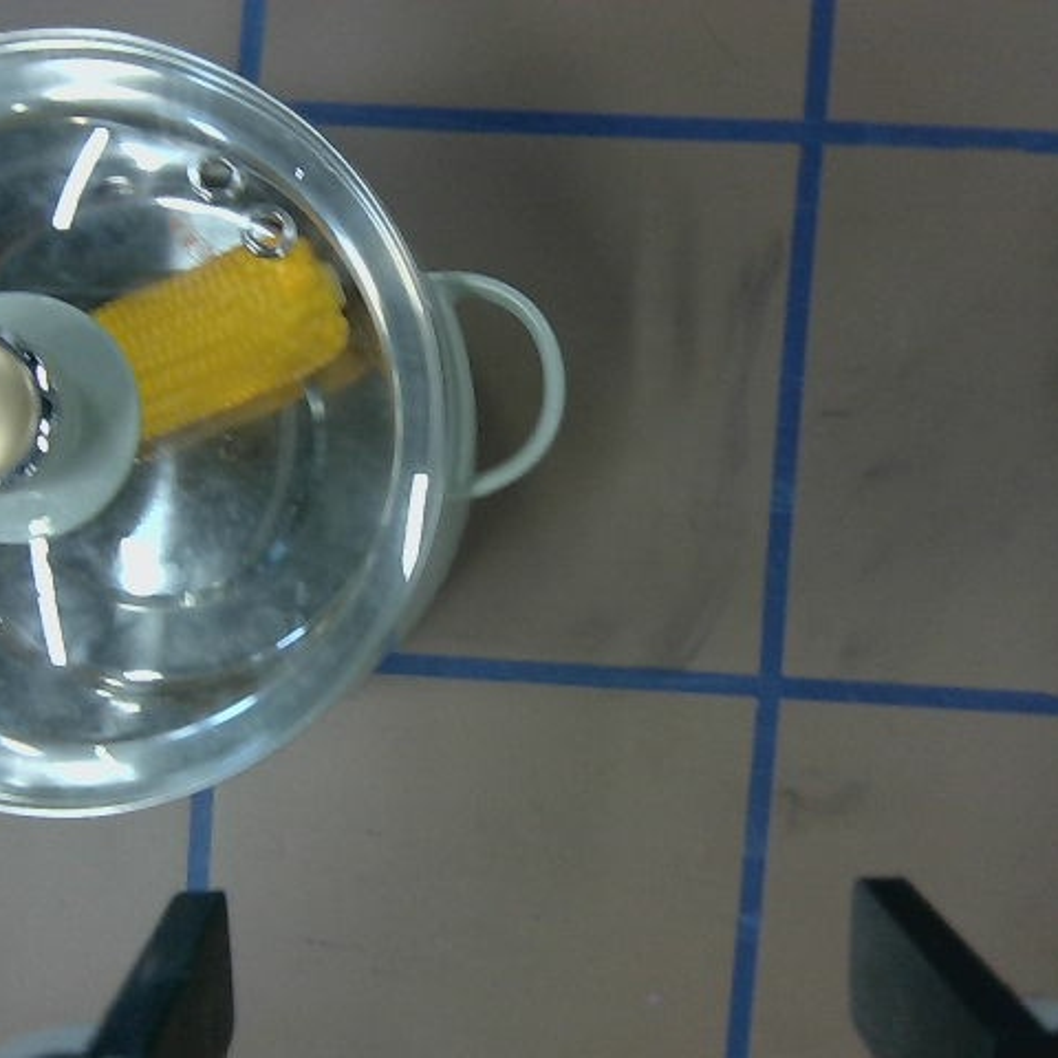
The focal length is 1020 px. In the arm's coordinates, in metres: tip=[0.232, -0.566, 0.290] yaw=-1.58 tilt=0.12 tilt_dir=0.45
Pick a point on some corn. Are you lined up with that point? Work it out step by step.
Corn: at (223, 336)
Going straight down, the gripper lands at: (523, 673)
Error right in the picture: about -0.100 m
Error up in the picture: about 0.129 m
Picture right, in the arm's axes = (cos(yaw), sin(yaw)) = (cos(-1.58), sin(-1.58)) = (-0.009, -1.000)
Picture up, in the arm's axes = (-sin(yaw), cos(yaw)) = (1.000, -0.009)
Move = error right * picture right + error up * picture up = -0.100 * (-0.009, -1.000) + 0.129 * (1.000, -0.009) = (0.130, 0.099) m
New position = tip + move = (0.232, -0.566) + (0.130, 0.099) = (0.362, -0.467) m
Distance to move = sqrt(0.130^2 + 0.099^2) = 0.163 m
Lined up (within 0.02 m)? 0.163 >= 0.02, so no
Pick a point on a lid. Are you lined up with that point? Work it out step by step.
Lid: at (47, 611)
Going straight down, the gripper lands at: (523, 673)
Error right in the picture: about -0.184 m
Error up in the picture: about 0.033 m
Picture right, in the arm's axes = (cos(yaw), sin(yaw)) = (cos(-1.58), sin(-1.58)) = (-0.009, -1.000)
Picture up, in the arm's axes = (-sin(yaw), cos(yaw)) = (1.000, -0.009)
Move = error right * picture right + error up * picture up = -0.184 * (-0.009, -1.000) + 0.033 * (1.000, -0.009) = (0.035, 0.184) m
New position = tip + move = (0.232, -0.566) + (0.035, 0.184) = (0.267, -0.382) m
Distance to move = sqrt(0.035^2 + 0.184^2) = 0.187 m
Lined up (within 0.02 m)? 0.187 >= 0.02, so no
